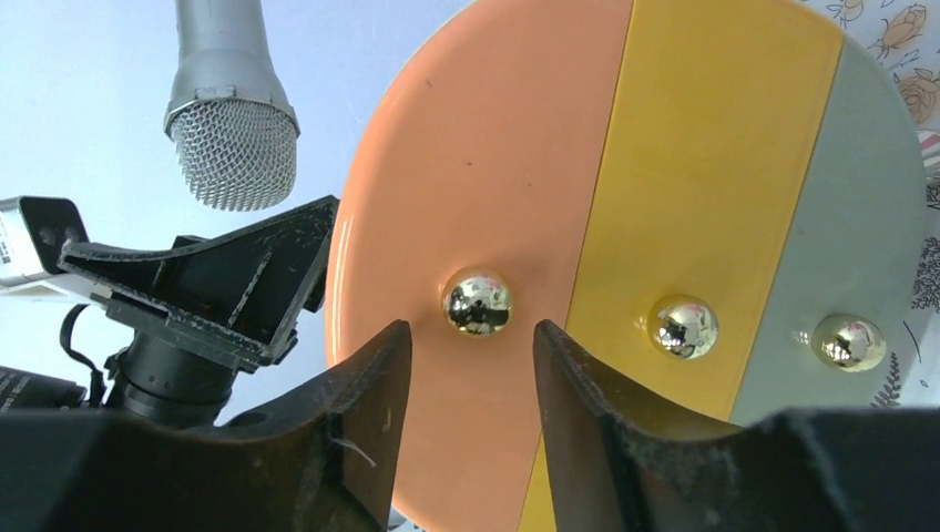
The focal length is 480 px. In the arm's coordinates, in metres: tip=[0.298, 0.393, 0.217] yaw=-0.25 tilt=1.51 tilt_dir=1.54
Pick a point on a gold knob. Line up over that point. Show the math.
Gold knob: at (478, 300)
Where the gripper would land: (628, 344)
Gap right in the image ≈ 0.008 m (as if seen from straight overhead; perspective puts the point's pixel left of the landing spot)
Gap up in the image ≈ 0.006 m
Image right, in the arm's axes = (cos(yaw), sin(yaw)) = (cos(-0.25), sin(-0.25)) = (0.969, -0.247)
Image up, in the arm's axes = (-sin(yaw), cos(yaw)) = (0.247, 0.969)
Move = gap right × image right + gap up × image up = 0.008 × (0.969, -0.247) + 0.006 × (0.247, 0.969) = (0.009, 0.004) m
Target = tip + move = (0.298, 0.393) + (0.009, 0.004) = (0.307, 0.397) m
Length of the move = √(0.009² + 0.004²) = 0.010 m
Lined up before the move (within 0.02 m)? 0.010 < 0.02, so yes
